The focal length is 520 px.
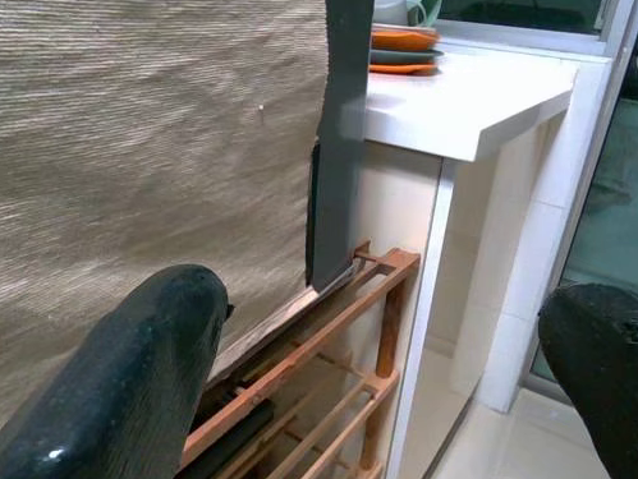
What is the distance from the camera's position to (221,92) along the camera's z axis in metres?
0.28

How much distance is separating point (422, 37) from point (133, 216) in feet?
2.34

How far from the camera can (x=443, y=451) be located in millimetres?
1069

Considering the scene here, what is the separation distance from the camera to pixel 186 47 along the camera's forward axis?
0.26 metres

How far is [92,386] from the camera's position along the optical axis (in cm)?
6.1

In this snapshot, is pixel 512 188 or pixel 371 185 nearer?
pixel 371 185

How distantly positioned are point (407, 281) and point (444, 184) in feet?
0.41

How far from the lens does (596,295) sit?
0.276 ft

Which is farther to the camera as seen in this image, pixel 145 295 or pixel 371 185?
pixel 371 185

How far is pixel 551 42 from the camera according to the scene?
0.92 m

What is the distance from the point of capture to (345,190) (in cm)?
45.7

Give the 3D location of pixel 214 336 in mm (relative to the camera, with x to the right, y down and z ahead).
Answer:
(-20, 18, 97)

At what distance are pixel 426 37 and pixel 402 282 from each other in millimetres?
468

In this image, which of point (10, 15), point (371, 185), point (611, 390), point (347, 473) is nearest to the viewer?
point (611, 390)

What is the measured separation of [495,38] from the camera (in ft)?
3.16

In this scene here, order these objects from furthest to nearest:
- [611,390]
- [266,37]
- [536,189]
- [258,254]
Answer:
[536,189] → [258,254] → [266,37] → [611,390]

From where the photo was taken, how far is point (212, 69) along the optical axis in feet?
0.89

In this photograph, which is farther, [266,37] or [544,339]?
[266,37]

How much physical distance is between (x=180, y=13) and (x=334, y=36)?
0.15 m

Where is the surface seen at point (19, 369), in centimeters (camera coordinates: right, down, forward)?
(-13.3, 5.8, 23.2)

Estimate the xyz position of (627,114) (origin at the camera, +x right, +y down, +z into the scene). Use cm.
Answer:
(61.8, -25.1, 99.8)

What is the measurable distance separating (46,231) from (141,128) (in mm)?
63

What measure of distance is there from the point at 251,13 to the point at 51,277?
0.562ft
